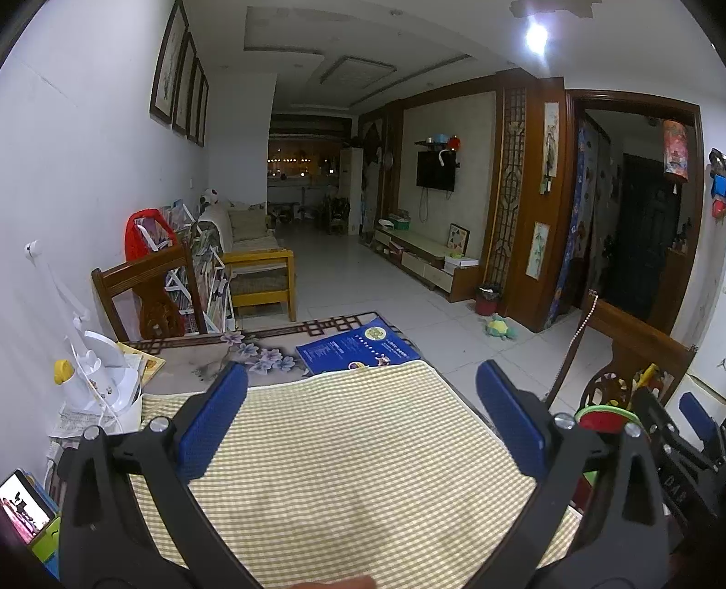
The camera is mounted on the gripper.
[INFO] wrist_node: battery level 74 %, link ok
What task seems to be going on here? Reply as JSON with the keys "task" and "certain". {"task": "possibly spreading or handling a checked cloth on a table", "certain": false}
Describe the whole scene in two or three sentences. A table with a checked cloth over part of it stands in the foreground, with a blue printed booklet near its far edge and dark gripper parts with blue pads reaching in from below. Wooden chairs stand around the table, and a white lamp is on the left. Behind it is a long living area with a tiled floor, a sofa, a wall-mounted screen above a low cabinet, and framed pictures on the left wall.
From where the camera sits, does point <466, 484> lie nearer than point <525, 311>? Yes
Point <252, 168>: less than 16 ft from camera? Yes
Report the depth difference of the blue booklet at <358, 346> with respect to the yellow checked cloth at <346, 463>. [feet] 1.0 ft
quick check: point <363, 57> or point <531, 135> closer to cam? Point <531, 135>
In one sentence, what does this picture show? It shows a gripper's view over a cloth-covered table in a home, with a living area stretching out behind it.
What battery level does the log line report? 74 %
